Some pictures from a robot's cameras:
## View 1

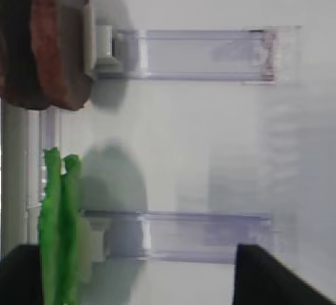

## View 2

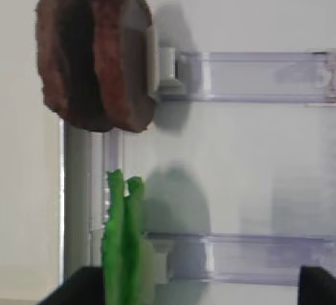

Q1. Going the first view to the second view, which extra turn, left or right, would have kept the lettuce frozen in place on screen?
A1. Right.

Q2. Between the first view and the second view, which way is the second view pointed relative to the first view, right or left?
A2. Left.

